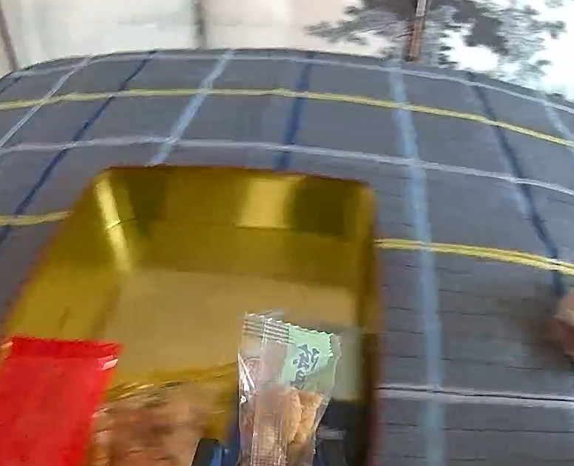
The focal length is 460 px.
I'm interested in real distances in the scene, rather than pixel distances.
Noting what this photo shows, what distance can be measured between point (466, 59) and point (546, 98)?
49.5cm

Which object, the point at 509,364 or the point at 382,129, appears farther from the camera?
the point at 382,129

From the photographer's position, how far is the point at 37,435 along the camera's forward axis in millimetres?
145

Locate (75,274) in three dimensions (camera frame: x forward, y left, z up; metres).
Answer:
(0.257, 0.128, -0.021)

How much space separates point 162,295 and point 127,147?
0.605 ft

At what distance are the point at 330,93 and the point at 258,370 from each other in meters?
0.398

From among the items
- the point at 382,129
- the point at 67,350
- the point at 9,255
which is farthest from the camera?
the point at 382,129

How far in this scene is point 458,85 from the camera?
52.2 cm

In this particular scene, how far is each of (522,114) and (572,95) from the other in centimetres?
75.8

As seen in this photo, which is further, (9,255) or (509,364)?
(9,255)

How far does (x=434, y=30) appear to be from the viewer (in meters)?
0.931

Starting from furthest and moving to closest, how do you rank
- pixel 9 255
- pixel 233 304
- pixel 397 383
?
pixel 9 255
pixel 233 304
pixel 397 383

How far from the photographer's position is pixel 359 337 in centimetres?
22.4

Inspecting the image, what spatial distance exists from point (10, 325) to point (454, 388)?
0.231m

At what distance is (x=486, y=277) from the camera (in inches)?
11.16

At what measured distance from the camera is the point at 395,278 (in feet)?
0.917

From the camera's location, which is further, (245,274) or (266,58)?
(266,58)

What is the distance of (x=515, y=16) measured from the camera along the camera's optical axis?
2.905ft

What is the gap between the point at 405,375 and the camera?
0.750 feet

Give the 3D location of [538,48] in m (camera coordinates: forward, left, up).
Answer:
(0.938, -0.601, 0.486)

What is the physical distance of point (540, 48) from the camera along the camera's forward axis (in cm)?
93.6

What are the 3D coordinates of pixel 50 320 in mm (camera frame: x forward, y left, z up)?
(228, 133, -44)

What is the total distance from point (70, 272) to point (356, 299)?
0.563 ft
